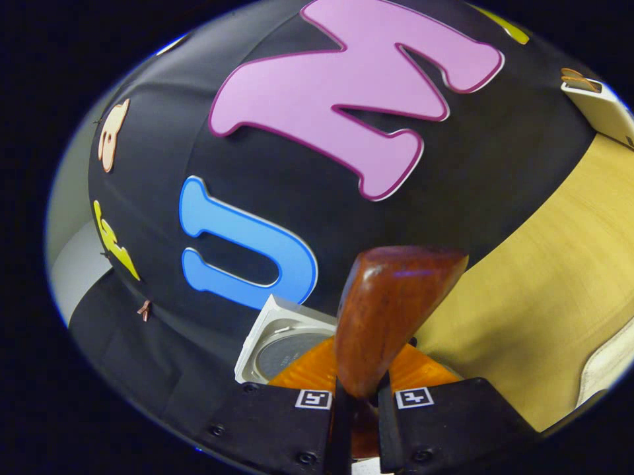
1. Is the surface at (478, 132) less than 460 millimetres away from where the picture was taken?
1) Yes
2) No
1) Yes
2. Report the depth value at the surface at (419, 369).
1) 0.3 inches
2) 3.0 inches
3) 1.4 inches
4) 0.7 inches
2) 3.0 inches
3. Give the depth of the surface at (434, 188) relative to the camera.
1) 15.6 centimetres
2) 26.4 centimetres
2) 26.4 centimetres
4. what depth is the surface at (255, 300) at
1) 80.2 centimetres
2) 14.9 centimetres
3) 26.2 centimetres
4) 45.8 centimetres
4) 45.8 centimetres
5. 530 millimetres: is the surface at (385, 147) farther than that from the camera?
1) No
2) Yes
1) No
